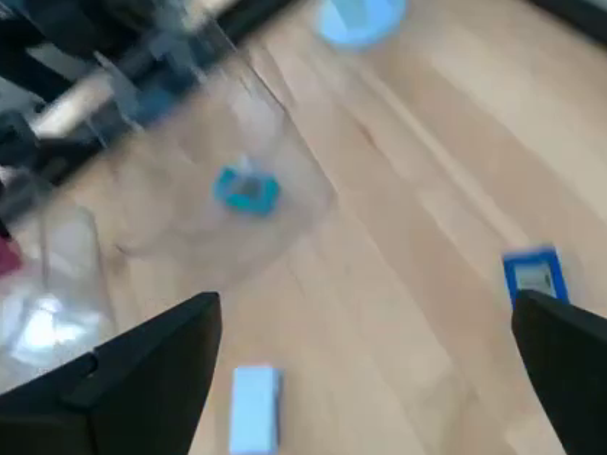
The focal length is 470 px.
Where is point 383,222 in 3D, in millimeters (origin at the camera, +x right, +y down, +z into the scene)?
(68, -4, 393)

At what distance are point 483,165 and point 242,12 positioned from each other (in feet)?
1.333

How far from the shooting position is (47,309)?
550 millimetres

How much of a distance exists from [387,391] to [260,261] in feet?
0.555

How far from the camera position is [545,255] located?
12.03 inches

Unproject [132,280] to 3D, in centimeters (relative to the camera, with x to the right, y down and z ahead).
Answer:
(-18.0, 5.6, 50.6)

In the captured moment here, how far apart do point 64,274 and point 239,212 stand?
0.242 meters

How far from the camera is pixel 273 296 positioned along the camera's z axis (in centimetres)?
41.2

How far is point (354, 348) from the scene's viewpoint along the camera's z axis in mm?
355

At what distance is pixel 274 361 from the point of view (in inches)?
15.05

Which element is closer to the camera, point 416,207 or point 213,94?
point 416,207

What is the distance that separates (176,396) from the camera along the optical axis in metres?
0.084

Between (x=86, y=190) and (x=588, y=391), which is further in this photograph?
(x=86, y=190)

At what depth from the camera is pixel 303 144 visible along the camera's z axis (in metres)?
0.479

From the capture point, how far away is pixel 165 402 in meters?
0.080

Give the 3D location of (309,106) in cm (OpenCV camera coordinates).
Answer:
(0.7, -12.8, 50.0)

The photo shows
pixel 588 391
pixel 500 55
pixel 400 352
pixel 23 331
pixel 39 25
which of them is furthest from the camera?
pixel 23 331

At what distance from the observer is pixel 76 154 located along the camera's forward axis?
25.26 inches

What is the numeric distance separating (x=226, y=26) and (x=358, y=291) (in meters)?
0.425

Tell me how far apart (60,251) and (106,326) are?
15.5cm

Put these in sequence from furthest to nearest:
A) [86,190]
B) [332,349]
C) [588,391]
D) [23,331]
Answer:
1. [86,190]
2. [23,331]
3. [332,349]
4. [588,391]

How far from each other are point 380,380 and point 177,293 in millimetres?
227

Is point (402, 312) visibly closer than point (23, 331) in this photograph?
Yes
